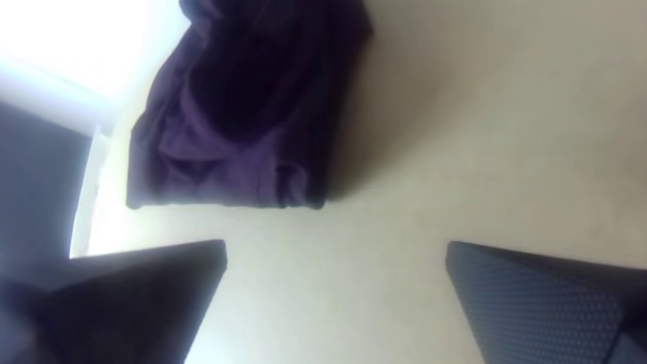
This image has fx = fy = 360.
> nearer the camera? the point at x=568, y=101 or the shirt at pixel x=256, y=89
The point at x=568, y=101
> depth from camera for the point at x=341, y=240
20.3 cm
> Which is nearest the camera out of the point at x=499, y=361 and the point at x=392, y=301?
The point at x=499, y=361
> Need depth of the point at x=256, y=90 from the camera.
22.2 cm
> Range to the point at x=81, y=75?
87.8 cm
> what is distance between the point at x=81, y=75 and the shirt at pixel x=256, y=89
100.4 cm
> Find the depth of the point at x=355, y=99.
22.5 cm
